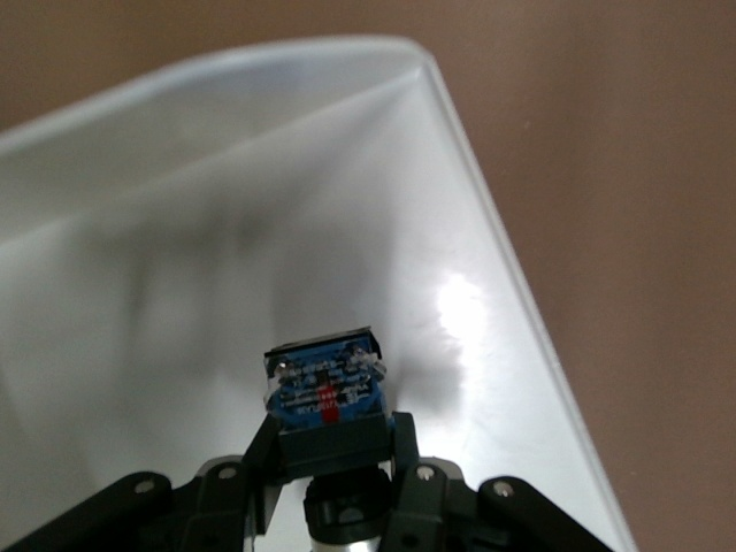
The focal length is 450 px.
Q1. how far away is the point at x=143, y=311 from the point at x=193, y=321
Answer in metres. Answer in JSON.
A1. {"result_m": 0.022}

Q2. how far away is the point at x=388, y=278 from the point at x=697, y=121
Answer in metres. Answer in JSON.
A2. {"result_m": 0.207}

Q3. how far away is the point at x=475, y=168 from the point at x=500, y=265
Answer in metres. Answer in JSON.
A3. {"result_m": 0.072}

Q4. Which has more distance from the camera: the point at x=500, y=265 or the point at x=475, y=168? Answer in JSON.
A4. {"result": "point at x=475, y=168"}

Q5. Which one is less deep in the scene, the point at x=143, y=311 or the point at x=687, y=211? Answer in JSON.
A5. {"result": "point at x=143, y=311"}

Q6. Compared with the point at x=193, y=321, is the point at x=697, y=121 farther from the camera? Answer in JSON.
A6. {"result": true}

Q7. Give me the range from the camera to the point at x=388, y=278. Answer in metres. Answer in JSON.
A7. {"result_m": 0.199}

